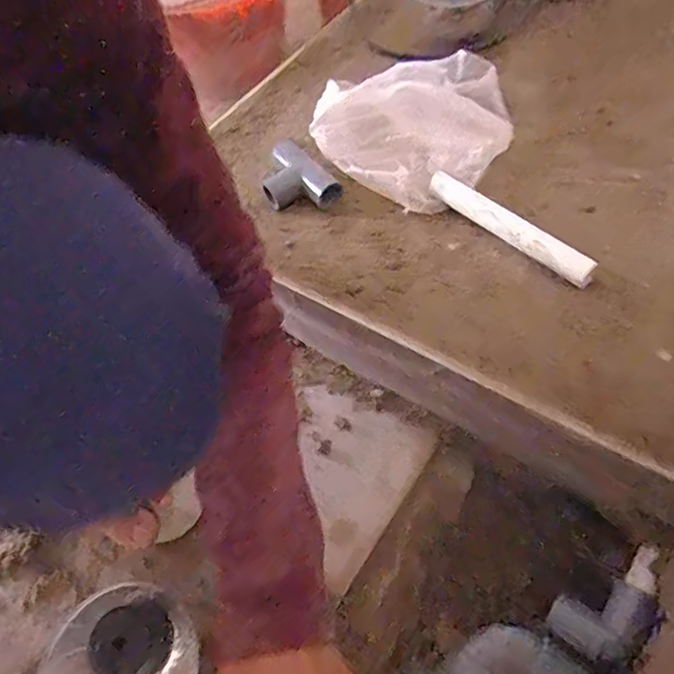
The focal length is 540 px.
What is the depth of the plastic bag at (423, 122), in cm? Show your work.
Edges: (308, 130), (513, 130)
Physical size ≈ 19.5 cm
Size in pixels = 513 − 308 = 205 px
Distance = focal length × physical size ÷ size in pixels = 540 × 19.5 ÷ 205 = 51.4 cm
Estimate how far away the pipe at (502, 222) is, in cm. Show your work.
Edges: (430, 181), (592, 277)
Physical size ≈ 15.7 cm
Size in pixels = √((592 − 430)² + (277 − 181)²) = 188 px
Distance = focal length × physical size ÷ size in pixels = 540 × 15.7 ÷ 188 = 45.1 cm
